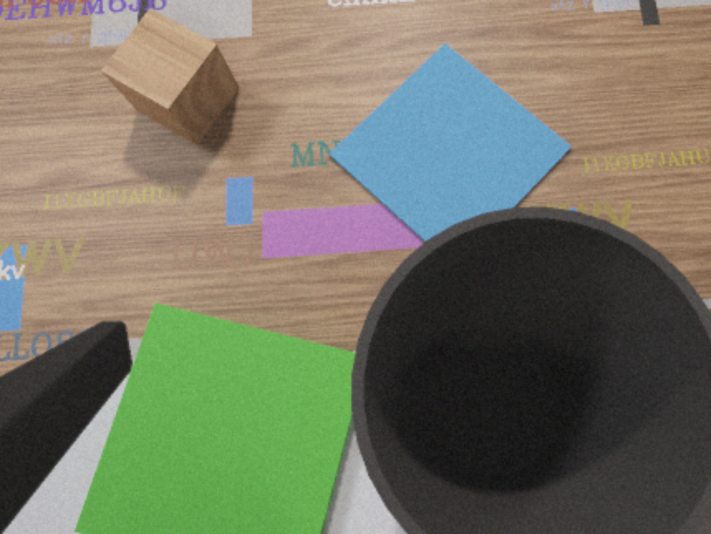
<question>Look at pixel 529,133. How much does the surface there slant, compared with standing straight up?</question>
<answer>approximately 90°</answer>
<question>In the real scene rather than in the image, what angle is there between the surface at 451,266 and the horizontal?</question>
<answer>approximately 83°</answer>
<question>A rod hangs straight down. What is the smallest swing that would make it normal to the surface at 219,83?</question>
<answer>approximately 90°</answer>
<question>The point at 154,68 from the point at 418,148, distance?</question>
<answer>approximately 4.6 inches</answer>
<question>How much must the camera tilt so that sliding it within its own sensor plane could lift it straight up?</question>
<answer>approximately 75°</answer>
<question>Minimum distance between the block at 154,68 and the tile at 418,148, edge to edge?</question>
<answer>approximately 2.2 inches</answer>
